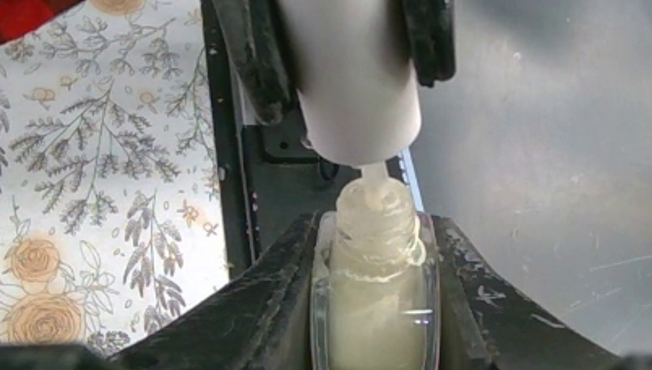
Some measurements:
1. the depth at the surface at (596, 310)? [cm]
53.3 cm
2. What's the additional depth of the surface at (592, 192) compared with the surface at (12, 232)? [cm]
15.3 cm
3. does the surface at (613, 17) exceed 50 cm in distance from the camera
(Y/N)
Y
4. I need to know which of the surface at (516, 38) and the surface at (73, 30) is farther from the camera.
The surface at (516, 38)
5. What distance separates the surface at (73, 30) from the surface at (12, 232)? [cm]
16.4 cm
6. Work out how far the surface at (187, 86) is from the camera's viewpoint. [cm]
52.5 cm
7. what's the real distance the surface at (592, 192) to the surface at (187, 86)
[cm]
35.1 cm
